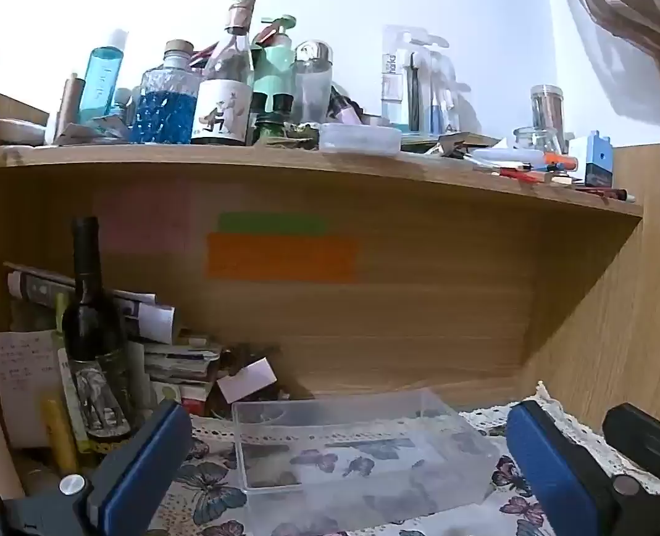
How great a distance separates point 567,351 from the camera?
19.01 inches

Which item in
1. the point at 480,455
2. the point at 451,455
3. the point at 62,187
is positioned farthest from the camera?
the point at 62,187

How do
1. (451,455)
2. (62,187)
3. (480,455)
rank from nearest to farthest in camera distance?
1. (480,455)
2. (451,455)
3. (62,187)

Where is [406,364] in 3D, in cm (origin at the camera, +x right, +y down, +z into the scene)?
(11.8, 15.0, 56.7)

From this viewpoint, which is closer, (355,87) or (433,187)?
(433,187)

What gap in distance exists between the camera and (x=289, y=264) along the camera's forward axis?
0.517m

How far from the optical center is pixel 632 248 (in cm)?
37.1

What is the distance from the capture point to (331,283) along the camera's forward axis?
1.740 feet

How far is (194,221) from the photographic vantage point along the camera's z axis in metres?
0.488

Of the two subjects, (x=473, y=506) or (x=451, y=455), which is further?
(x=451, y=455)

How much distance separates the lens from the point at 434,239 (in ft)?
1.785

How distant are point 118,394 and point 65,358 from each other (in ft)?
0.268

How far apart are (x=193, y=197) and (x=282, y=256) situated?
0.483 feet

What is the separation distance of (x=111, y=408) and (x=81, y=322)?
89mm

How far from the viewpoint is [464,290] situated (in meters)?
0.564

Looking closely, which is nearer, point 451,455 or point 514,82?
point 451,455

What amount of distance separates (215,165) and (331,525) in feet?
1.094

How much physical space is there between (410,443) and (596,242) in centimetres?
38.7

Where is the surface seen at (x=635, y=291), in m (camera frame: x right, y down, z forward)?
(0.382, 0.022, 0.362)

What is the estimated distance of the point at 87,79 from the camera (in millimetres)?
329

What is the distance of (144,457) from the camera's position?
0.073 meters

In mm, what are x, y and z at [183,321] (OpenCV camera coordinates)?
(-207, 72, 502)

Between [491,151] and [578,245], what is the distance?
0.236 m
